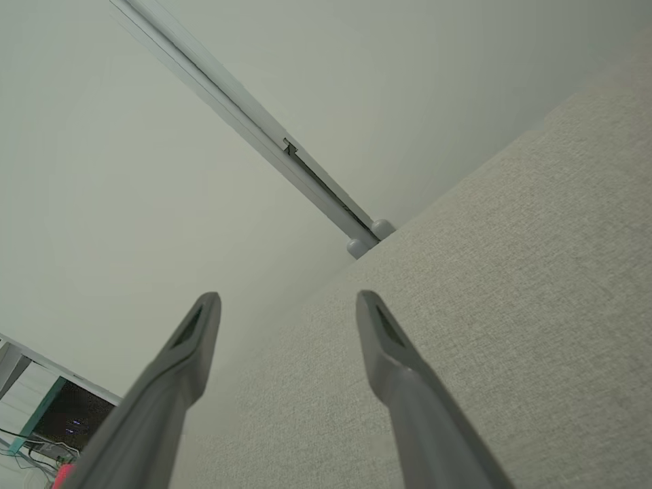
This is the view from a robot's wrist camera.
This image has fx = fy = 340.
[request] Estimate how far from the lens the point at x=263, y=136 is. (in cm) Reply in plain English.
[reply] Looking through the camera, the point at x=263, y=136 is about 65.9 cm away.
[request] Estimate how far from the lens the point at x=463, y=378 is. (in cm) Reply in plain English.
[reply] Looking through the camera, the point at x=463, y=378 is about 21.1 cm away.
[request] Estimate how far from the lens the point at x=291, y=197 is. (in cm) Reply in plain English.
[reply] Looking through the camera, the point at x=291, y=197 is about 71.7 cm away.
[request] Estimate how far from the lens the point at x=330, y=303 is. (in cm) Reply in plain English.
[reply] Looking through the camera, the point at x=330, y=303 is about 39.5 cm away.
[request] Estimate how far from the lens the point at x=585, y=357 is. (in cm) Reply in plain English.
[reply] Looking through the camera, the point at x=585, y=357 is about 17.8 cm away.
[request] Estimate how far from the lens the point at x=244, y=464 is. (in cm) Reply in plain English.
[reply] Looking through the camera, the point at x=244, y=464 is about 29.1 cm away.
[request] Give the 3D distance separating the point at x=291, y=197 and the point at x=330, y=303. (in cm) Reply in plain English.
[reply] The Euclidean distance from the point at x=291, y=197 to the point at x=330, y=303 measures 37.3 cm.
[request] What is the depth value of the point at x=288, y=438 (cm)? Reply in plain English.
[reply] Measured from the camera, the point at x=288, y=438 is 27.6 cm away.
